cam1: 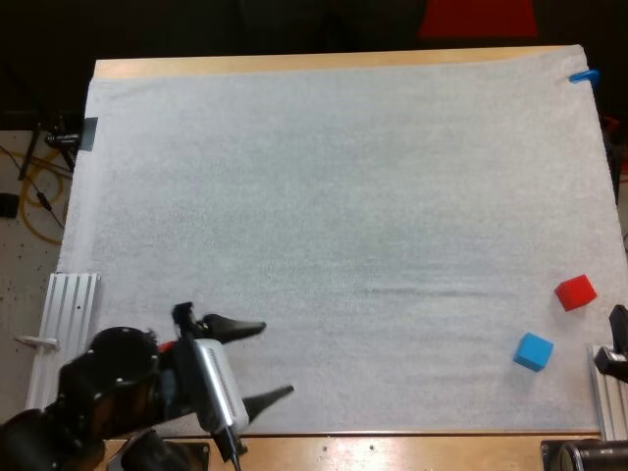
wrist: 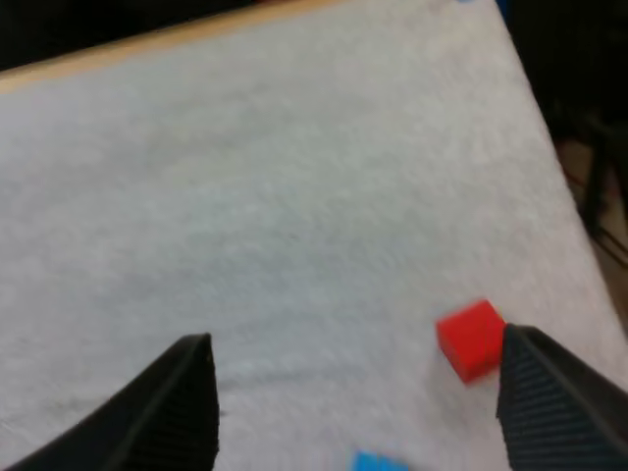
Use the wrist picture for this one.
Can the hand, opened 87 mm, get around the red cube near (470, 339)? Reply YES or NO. YES
